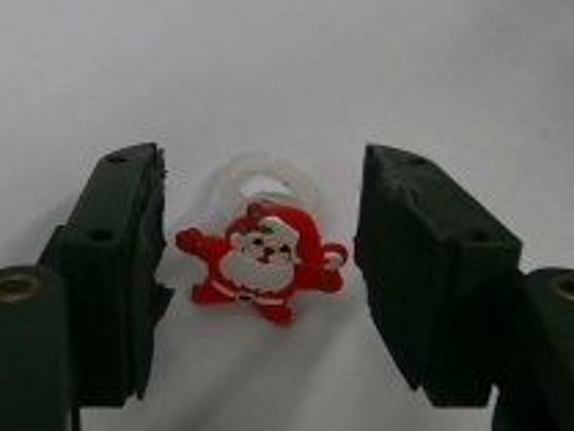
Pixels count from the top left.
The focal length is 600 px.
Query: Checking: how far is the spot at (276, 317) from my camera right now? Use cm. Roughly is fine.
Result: approximately 11 cm
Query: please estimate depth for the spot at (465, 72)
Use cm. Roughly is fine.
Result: approximately 16 cm
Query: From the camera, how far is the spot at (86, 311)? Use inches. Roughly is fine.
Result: approximately 3 in
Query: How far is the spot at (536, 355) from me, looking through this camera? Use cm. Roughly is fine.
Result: approximately 7 cm
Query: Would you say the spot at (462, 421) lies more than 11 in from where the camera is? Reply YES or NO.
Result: NO
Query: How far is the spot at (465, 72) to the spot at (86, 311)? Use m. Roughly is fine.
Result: approximately 0.12 m
